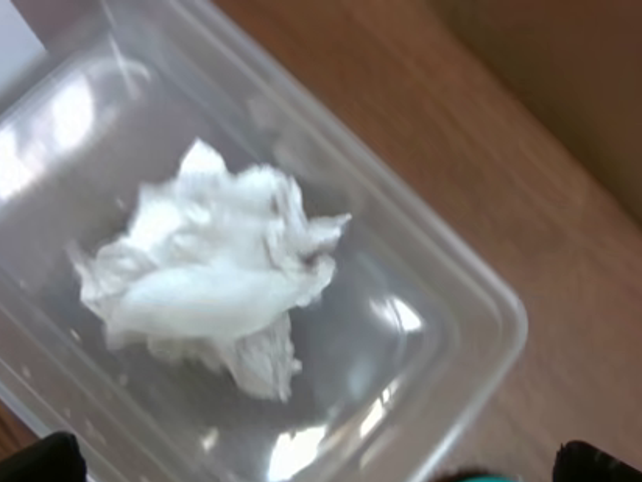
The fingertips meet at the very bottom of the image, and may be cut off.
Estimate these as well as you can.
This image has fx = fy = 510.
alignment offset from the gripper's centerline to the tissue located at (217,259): left 6.0cm, down 4.6cm
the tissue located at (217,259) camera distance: 29.5cm
